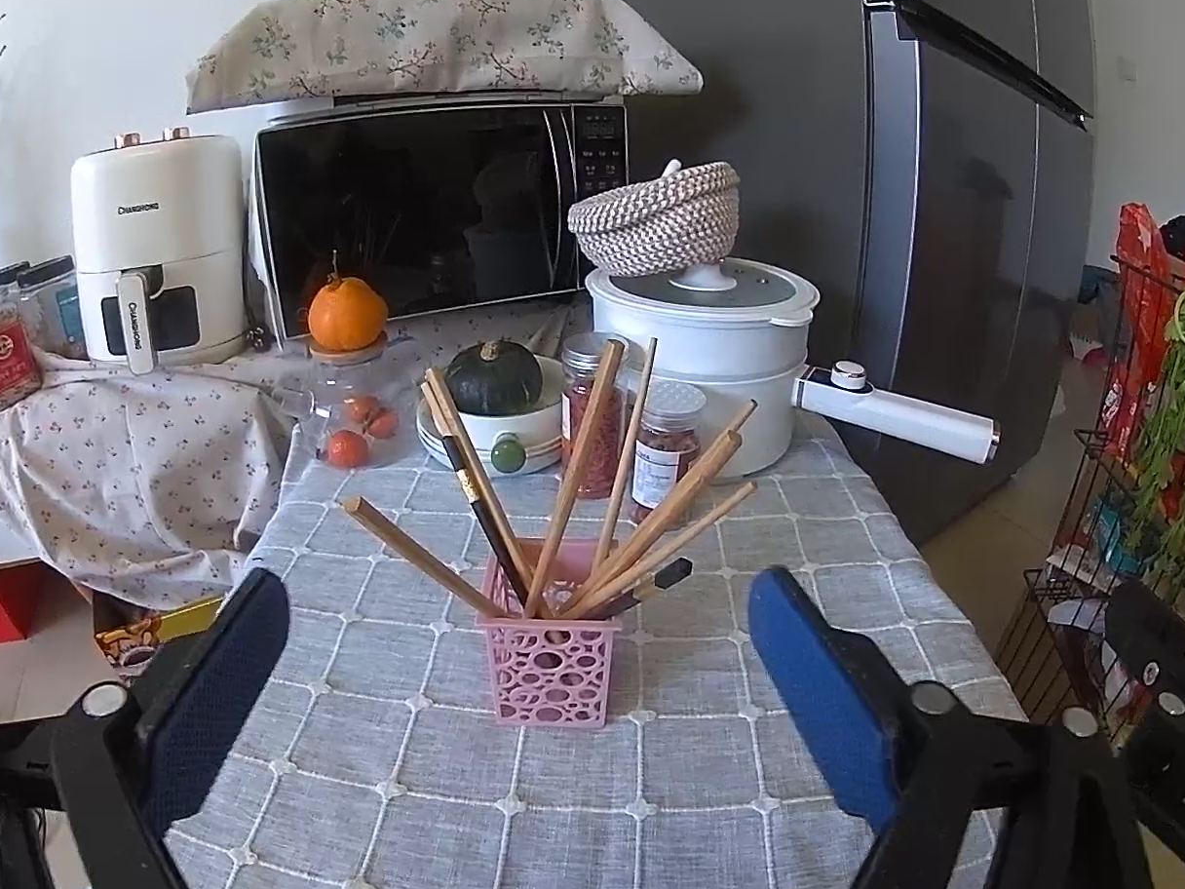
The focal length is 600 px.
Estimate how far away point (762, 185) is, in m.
0.739
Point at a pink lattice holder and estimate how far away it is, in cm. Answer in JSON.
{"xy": [547, 666], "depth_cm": 32.0}
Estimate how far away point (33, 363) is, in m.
0.614
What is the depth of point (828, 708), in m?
0.076
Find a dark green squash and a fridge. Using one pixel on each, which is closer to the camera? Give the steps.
Dark green squash: pixel (498, 379), depth ~ 59.6 cm
Fridge: pixel (882, 10), depth ~ 46.6 cm
Comparison: 46.6 < 59.6
Answer: fridge
